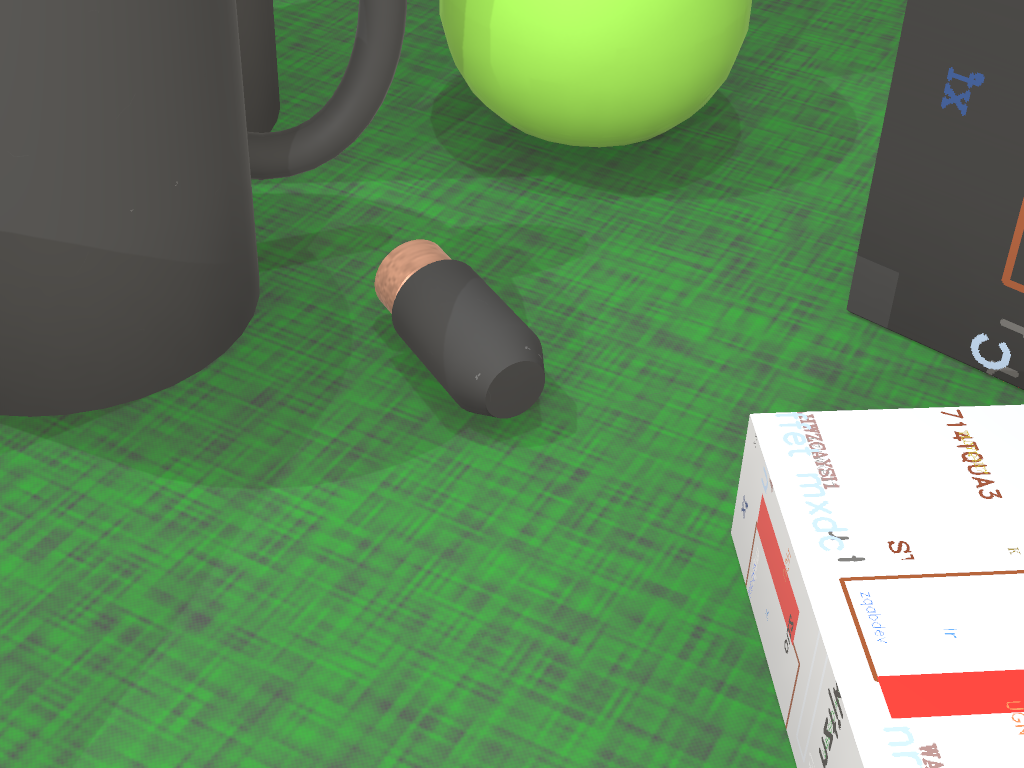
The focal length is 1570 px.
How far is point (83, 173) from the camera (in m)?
0.28
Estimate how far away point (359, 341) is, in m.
0.33
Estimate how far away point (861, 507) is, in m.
0.25
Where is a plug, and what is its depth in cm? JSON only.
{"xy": [461, 330], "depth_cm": 30.1}
